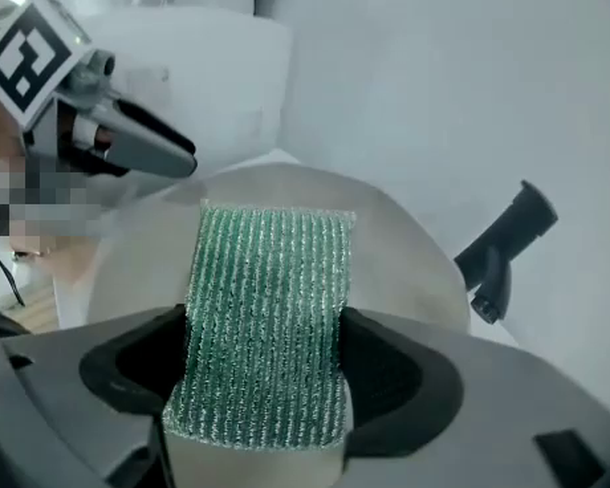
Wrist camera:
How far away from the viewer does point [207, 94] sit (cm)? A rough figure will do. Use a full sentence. The distance from the camera to point [207, 94] is 22 cm.
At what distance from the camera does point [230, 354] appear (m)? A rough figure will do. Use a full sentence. Measured from the camera, point [230, 354] is 0.08 m away.
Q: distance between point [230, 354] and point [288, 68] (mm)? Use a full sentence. The vector from point [230, 354] to point [288, 68] has a length of 424 mm.
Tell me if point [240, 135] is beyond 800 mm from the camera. no
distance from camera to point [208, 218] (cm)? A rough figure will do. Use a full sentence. Relative to the camera, point [208, 218] sits at a depth of 9 cm.
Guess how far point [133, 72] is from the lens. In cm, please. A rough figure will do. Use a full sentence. Point [133, 72] lies at roughly 13 cm from the camera.
